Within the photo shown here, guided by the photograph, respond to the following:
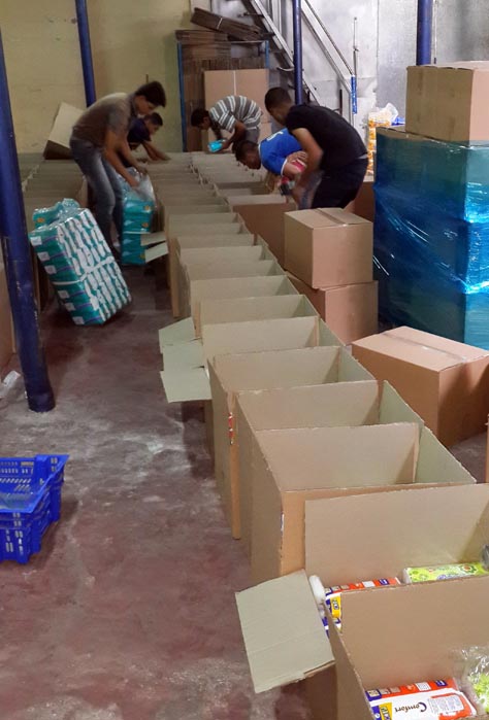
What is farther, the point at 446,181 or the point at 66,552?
the point at 446,181

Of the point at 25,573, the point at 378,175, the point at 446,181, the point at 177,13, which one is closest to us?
the point at 25,573

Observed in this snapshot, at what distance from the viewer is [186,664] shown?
6.87ft

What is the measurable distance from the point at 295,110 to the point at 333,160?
387mm

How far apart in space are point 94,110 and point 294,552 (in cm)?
467

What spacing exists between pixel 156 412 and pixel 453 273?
1.62m

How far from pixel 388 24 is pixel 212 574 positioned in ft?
29.5

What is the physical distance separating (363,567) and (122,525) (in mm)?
1133

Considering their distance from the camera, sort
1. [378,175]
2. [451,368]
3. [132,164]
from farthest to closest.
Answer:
[132,164] → [378,175] → [451,368]

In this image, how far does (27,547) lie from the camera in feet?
8.30

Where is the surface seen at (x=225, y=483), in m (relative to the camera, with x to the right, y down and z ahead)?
(-0.06, 0.42, 2.64)

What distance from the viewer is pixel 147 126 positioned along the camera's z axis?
6.36 metres

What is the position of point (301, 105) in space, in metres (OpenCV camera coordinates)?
(0.36, -1.59, 4.84)

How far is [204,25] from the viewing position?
9.47 m

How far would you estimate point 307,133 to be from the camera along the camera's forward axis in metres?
4.82

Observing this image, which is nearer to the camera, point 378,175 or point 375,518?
point 375,518

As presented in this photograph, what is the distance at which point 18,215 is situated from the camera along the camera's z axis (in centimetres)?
341

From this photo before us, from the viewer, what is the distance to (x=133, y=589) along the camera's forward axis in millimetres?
2406

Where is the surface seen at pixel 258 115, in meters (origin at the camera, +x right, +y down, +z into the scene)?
(0.13, -2.36, 7.52)

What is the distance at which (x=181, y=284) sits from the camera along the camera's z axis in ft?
13.7

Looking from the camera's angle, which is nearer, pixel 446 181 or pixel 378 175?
pixel 446 181

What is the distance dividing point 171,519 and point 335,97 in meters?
8.43

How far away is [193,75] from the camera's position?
9508 mm
